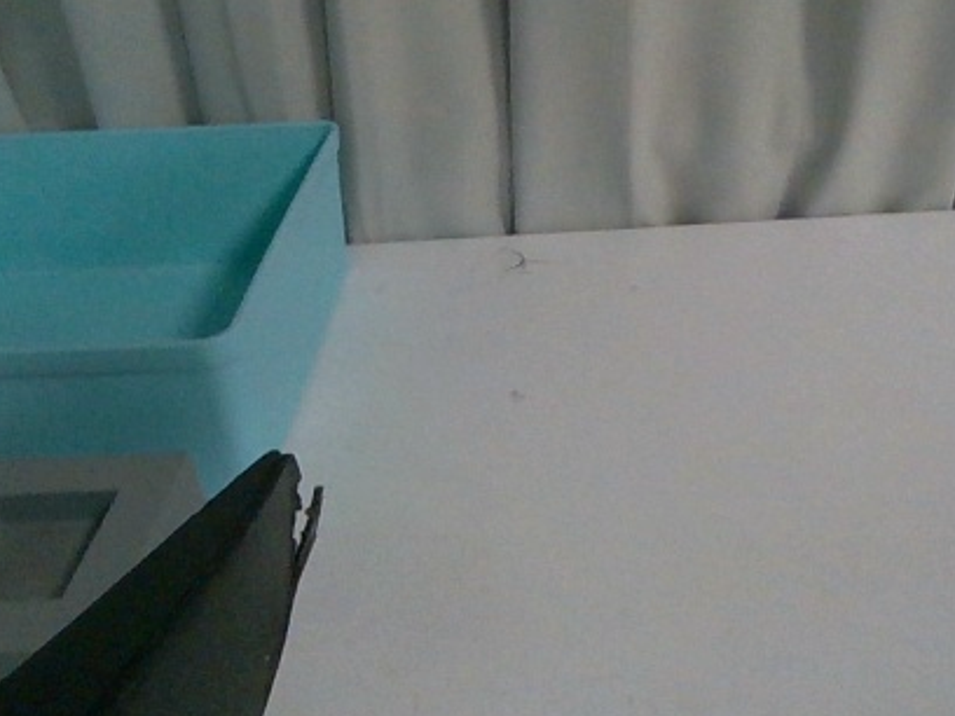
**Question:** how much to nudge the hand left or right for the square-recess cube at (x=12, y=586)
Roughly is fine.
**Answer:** 21 centimetres to the left

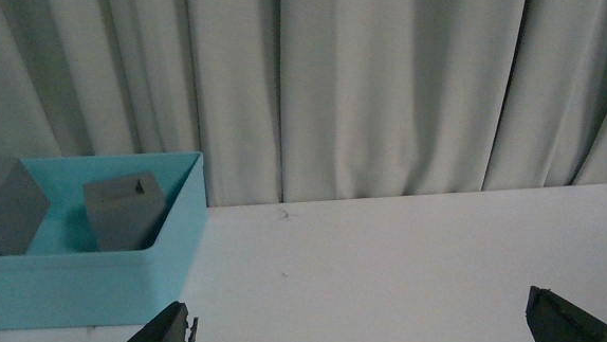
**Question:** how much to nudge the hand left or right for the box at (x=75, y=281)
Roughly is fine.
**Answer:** 24 centimetres to the left

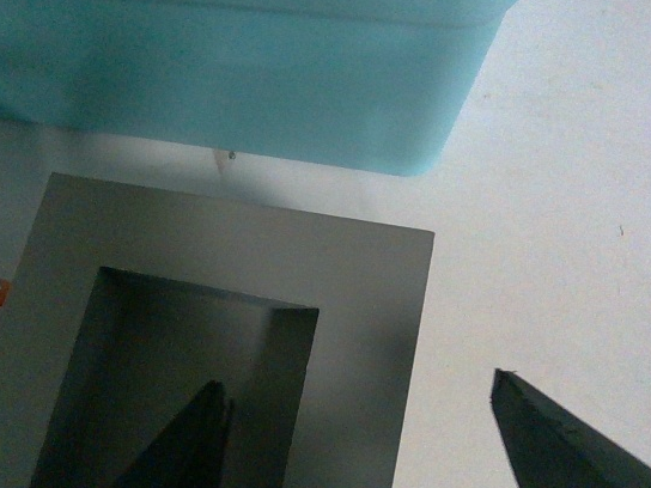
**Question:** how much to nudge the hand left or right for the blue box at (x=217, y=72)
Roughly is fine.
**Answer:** 3 centimetres to the left

